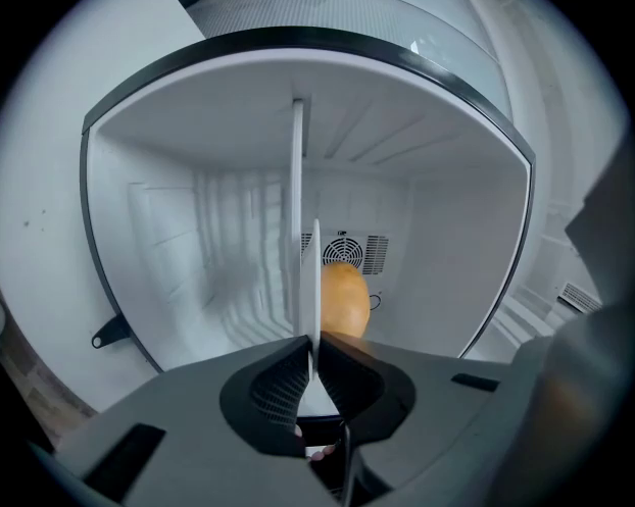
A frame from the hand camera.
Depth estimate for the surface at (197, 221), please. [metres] It's about 0.197 metres away.
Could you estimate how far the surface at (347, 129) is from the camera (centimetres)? Approximately 11.4 centimetres.
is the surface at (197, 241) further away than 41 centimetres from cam no
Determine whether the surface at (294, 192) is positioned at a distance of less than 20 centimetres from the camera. yes
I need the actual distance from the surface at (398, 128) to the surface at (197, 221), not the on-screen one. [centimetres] Around 27.3 centimetres.
